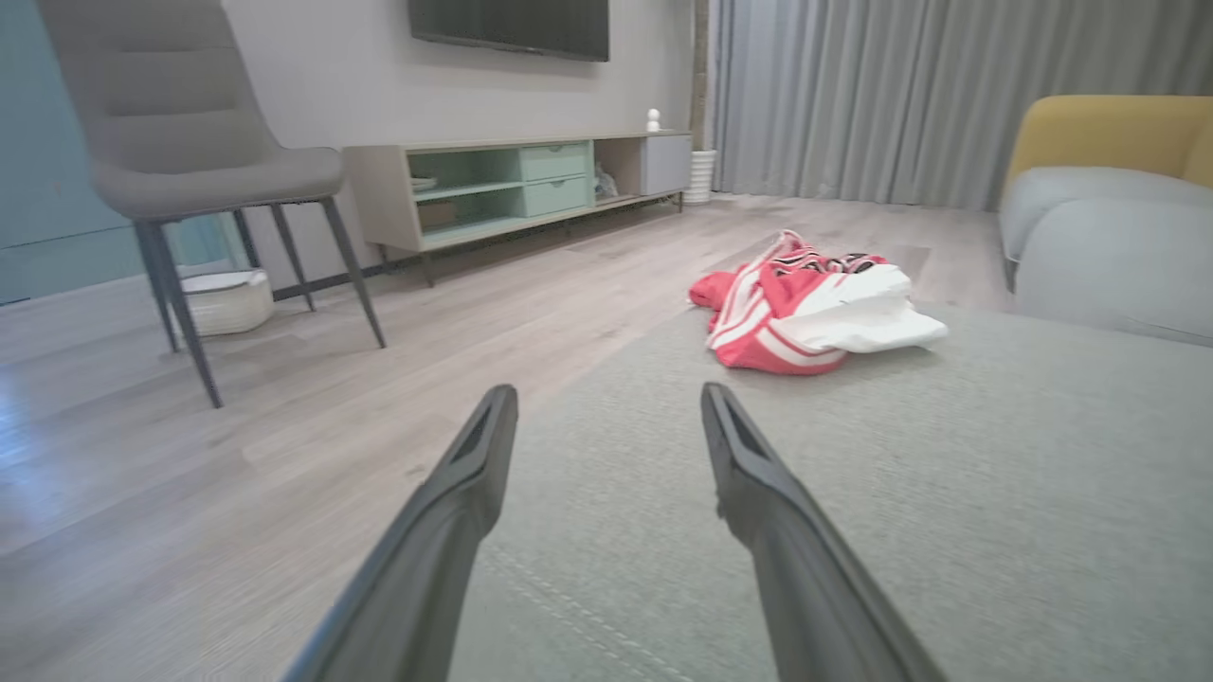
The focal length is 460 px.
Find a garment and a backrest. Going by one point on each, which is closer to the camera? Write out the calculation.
Garment: at (810, 309), depth ≈ 33.2 cm
Backrest: at (149, 55), depth ≈ 101.9 cm
Compare the depths: 33.2 < 101.9
Closer: garment
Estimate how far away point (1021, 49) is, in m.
2.594
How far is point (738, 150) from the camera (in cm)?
378.3
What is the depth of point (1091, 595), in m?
0.171
